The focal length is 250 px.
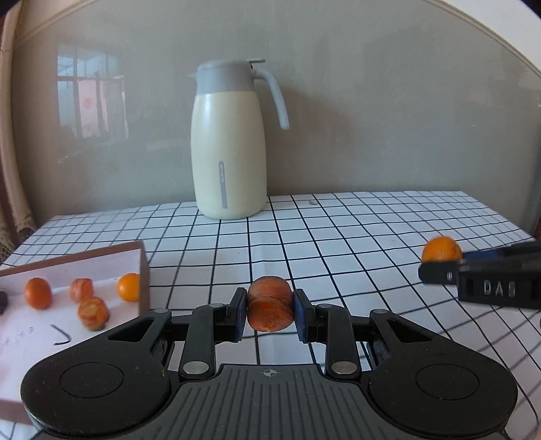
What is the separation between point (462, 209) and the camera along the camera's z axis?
47.6 cm

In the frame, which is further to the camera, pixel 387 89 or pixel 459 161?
pixel 459 161

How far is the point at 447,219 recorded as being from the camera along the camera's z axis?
430 mm

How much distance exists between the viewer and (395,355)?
0.062 metres

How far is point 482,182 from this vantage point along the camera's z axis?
60.3cm

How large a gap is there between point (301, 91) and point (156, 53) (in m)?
0.324

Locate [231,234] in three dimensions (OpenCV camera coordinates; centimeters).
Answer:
(-6.2, 0.1, 39.8)

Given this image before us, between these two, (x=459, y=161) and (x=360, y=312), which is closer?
(x=360, y=312)

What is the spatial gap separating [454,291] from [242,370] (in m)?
0.310

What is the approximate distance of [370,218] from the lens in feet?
1.430

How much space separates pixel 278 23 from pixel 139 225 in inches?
19.50

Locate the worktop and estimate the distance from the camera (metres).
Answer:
(355, 237), 0.380 metres

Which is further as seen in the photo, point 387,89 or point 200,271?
point 387,89

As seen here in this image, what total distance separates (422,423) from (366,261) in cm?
30.3

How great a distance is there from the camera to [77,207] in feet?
1.684

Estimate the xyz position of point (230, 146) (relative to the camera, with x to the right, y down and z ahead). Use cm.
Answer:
(-6.2, -13.8, 38.0)

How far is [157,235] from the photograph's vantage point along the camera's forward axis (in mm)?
399

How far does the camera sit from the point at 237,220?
441 millimetres
